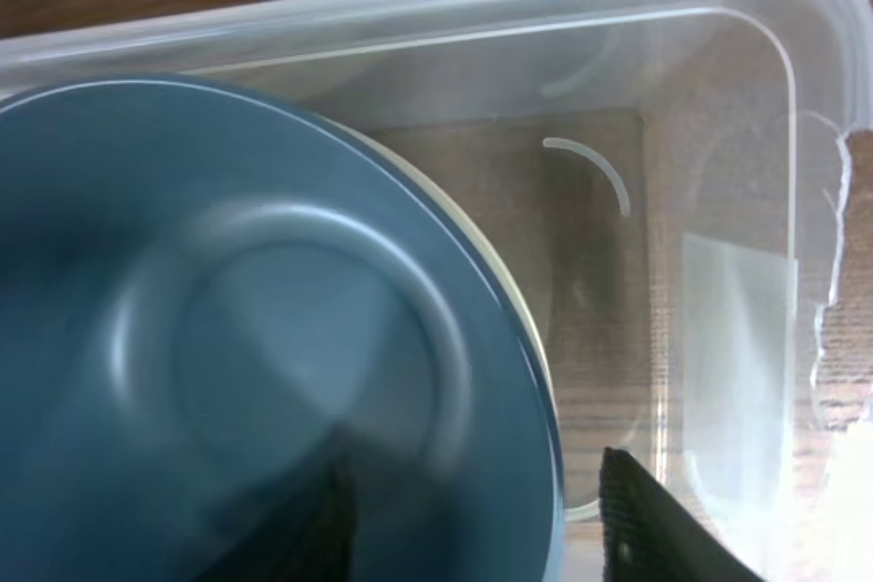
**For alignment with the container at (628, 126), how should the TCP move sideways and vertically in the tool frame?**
Centering the claw on the container at (628, 126) means moving it 2.2 inches to the right and 1.9 inches up.

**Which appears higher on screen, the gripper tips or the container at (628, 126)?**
The container at (628, 126) is higher in the image.

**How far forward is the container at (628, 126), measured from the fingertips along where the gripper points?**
The container at (628, 126) lies ahead of the gripper tips, along the gripper axis, by 4.4 inches.

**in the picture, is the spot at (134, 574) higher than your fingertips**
No.

